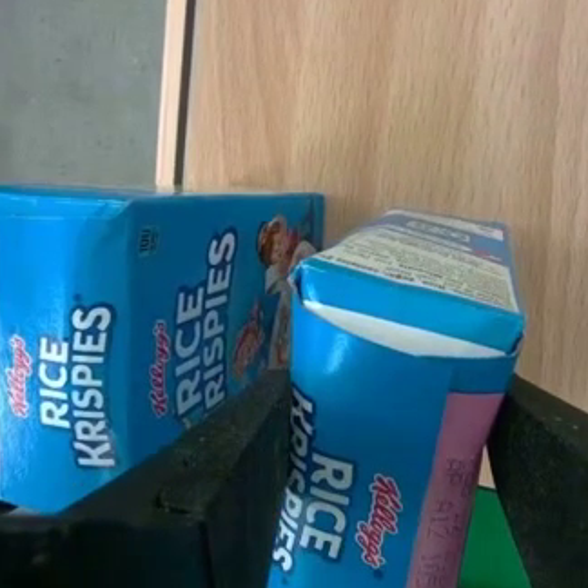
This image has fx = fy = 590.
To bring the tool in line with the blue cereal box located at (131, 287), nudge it left.
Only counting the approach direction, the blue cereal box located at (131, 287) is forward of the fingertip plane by 1.3 centimetres.
